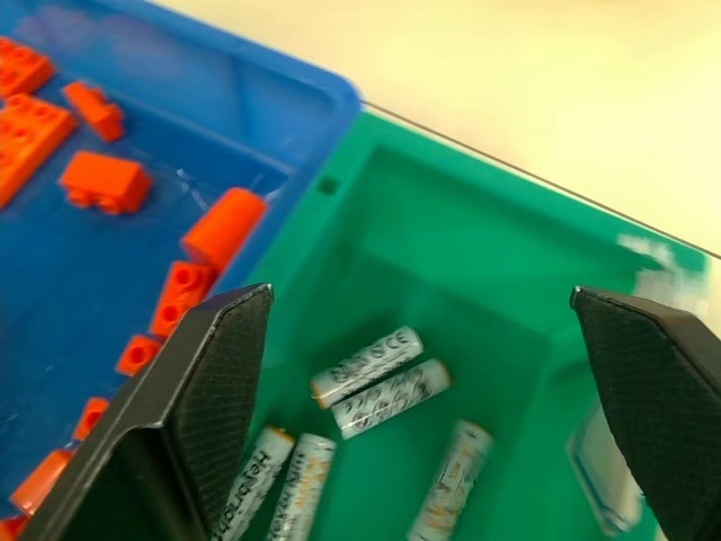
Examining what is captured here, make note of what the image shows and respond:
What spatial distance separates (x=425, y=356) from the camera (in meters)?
0.197

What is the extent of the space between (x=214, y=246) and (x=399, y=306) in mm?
85

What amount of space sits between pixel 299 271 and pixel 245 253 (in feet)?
0.065

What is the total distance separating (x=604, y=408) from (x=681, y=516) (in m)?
0.024

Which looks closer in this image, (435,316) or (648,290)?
(648,290)

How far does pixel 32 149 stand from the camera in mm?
221

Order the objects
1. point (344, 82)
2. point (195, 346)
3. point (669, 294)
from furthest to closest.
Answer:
1. point (344, 82)
2. point (669, 294)
3. point (195, 346)

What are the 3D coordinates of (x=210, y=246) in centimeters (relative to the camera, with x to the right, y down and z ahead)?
(-6.0, -1.0, 18.5)

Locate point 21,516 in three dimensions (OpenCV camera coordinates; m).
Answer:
(-0.122, 0.091, 0.161)

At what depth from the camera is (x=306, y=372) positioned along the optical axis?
192mm

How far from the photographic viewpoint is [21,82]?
23.8 cm

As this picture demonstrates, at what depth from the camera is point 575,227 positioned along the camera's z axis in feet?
0.457

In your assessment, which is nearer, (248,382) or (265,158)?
(248,382)

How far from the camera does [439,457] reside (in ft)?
0.597

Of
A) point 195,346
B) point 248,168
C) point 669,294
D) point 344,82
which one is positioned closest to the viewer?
point 195,346

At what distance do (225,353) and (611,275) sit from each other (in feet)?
0.427

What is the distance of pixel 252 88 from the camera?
0.625 feet

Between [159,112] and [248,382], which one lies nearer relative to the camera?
[248,382]

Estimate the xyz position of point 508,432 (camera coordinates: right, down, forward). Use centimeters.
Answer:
(6.5, 6.8, 18.5)

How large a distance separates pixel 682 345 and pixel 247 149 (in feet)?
0.687

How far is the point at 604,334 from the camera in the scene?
0.087 metres

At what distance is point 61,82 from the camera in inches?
9.82

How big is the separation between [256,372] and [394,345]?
10.7cm
